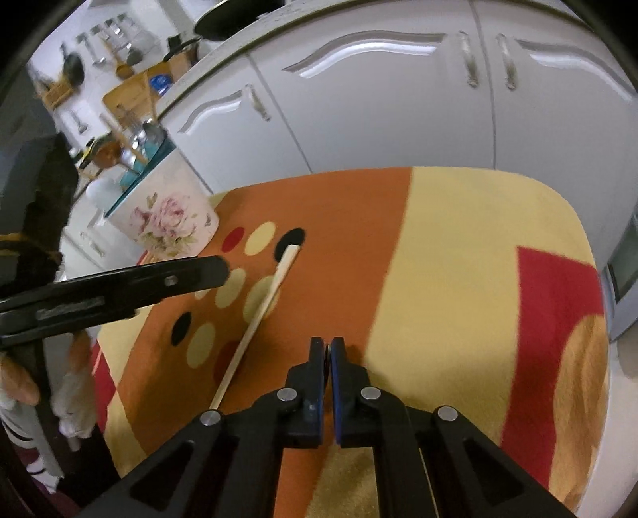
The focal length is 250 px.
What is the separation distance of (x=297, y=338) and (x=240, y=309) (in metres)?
0.06

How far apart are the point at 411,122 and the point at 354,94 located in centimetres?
12.2

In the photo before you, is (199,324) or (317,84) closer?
(199,324)

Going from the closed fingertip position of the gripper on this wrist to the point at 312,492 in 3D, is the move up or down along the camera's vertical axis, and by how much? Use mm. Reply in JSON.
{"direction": "down", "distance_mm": 69}

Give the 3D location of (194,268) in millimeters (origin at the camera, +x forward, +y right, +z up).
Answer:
(123, -70, 8)

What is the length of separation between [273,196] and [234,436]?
251mm

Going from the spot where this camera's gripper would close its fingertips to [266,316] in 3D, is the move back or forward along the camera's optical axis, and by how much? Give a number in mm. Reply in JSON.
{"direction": "forward", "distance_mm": 38}

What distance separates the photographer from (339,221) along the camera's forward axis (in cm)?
19.5

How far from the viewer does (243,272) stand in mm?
206

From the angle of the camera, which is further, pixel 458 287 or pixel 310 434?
pixel 458 287

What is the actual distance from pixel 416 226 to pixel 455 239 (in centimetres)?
3.1

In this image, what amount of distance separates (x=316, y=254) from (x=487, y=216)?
0.429 ft

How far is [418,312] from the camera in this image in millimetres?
127

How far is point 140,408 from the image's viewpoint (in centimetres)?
16.3

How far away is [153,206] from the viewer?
194 mm

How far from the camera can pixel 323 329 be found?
145mm

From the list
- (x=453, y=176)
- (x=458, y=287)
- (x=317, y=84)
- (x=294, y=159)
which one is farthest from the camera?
(x=294, y=159)

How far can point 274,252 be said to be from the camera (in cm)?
20.5

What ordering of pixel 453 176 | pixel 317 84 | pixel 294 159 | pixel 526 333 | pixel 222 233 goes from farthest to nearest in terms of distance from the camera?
pixel 294 159, pixel 317 84, pixel 222 233, pixel 453 176, pixel 526 333

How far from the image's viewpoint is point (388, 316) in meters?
0.13

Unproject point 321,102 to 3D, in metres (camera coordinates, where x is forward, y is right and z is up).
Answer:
(0.405, 0.001, 0.371)

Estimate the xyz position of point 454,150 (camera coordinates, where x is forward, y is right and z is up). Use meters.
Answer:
(0.385, 0.264, 0.263)

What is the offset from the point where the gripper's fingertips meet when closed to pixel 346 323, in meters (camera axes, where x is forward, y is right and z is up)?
(0.012, 0.013, 0.013)

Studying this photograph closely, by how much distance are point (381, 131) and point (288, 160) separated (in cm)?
26.4

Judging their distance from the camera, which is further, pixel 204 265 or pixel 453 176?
pixel 453 176

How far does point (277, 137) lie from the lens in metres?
0.53

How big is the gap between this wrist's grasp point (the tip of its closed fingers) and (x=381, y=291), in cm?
4.9
